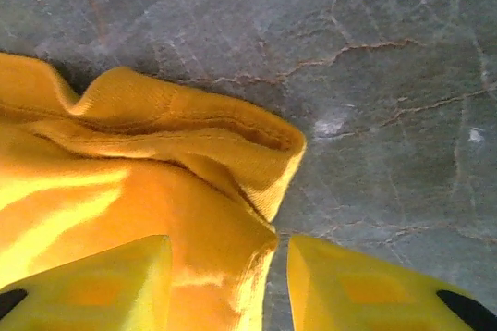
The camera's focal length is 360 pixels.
Operator: Side offset from my fingertips to the orange cloth near (50, 177)?
Robot: Left: 54 mm
Operator: Tell me whether the jaws would still fall short of the orange cloth near (50, 177) once pushed 10 mm along their axis. Write 1 for yes and 0 for no.
Robot: 1
Operator: up or down, end-effector frame, gripper line to the orange cloth near (50, 177), how far
Robot: Up: 8 mm
